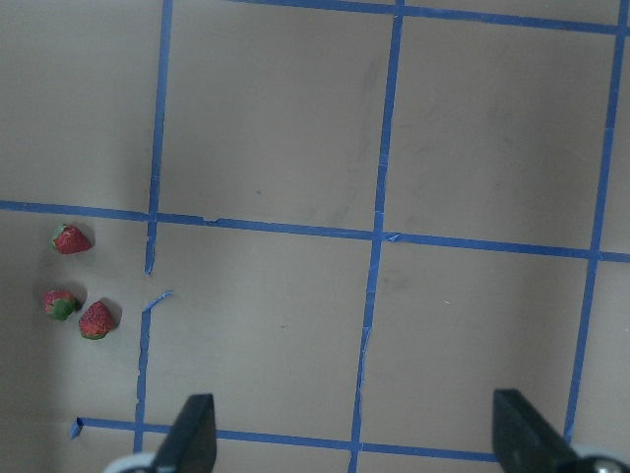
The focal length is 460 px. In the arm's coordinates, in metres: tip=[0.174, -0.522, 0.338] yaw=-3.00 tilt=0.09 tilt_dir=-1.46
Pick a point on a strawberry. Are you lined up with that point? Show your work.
Strawberry: pixel (69, 240)
Going straight down, the gripper lands at: (330, 287)
Error right in the image: about -0.268 m
Error up in the image: about 0.055 m
Image right, in the arm's axes = (cos(yaw), sin(yaw)) = (cos(-3.00), sin(-3.00)) = (-0.990, -0.141)
Image up, in the arm's axes = (-sin(yaw), cos(yaw)) = (0.141, -0.990)
Move = error right * image right + error up * image up = -0.268 * (-0.990, -0.141) + 0.055 * (0.141, -0.990) = (0.273, -0.017) m
Goal = tip + move = (0.174, -0.522) + (0.273, -0.017) = (0.447, -0.539) m
Distance to move = sqrt(0.273^2 + (-0.017)^2) = 0.274 m
Lined up (within 0.02 m)? 0.274 >= 0.02, so no
